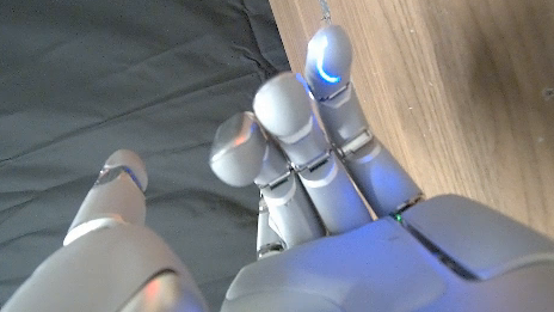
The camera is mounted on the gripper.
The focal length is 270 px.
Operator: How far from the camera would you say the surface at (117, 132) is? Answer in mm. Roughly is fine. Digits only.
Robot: 581
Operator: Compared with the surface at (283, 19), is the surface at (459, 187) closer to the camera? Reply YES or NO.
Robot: YES
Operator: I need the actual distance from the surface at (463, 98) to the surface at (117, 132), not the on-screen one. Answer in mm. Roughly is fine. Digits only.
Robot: 624
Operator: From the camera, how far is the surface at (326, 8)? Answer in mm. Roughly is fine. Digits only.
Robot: 303
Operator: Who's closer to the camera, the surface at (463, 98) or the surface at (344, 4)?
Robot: surface at (463, 98)
